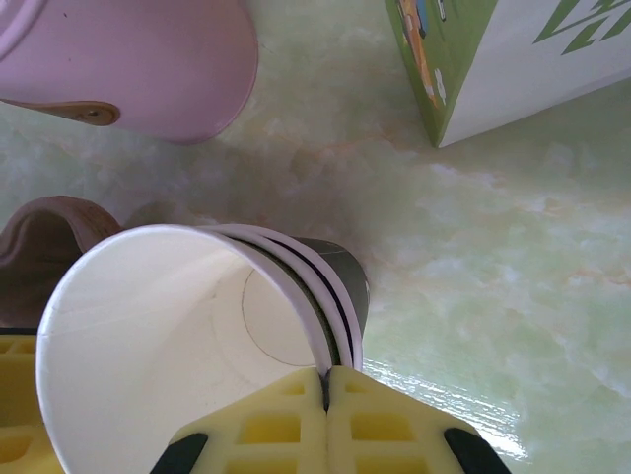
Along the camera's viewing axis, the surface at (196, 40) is 18.2 centimeters out.
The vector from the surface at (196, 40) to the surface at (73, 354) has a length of 14.6 centimeters.
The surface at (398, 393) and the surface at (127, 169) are 26.0 centimeters apart.
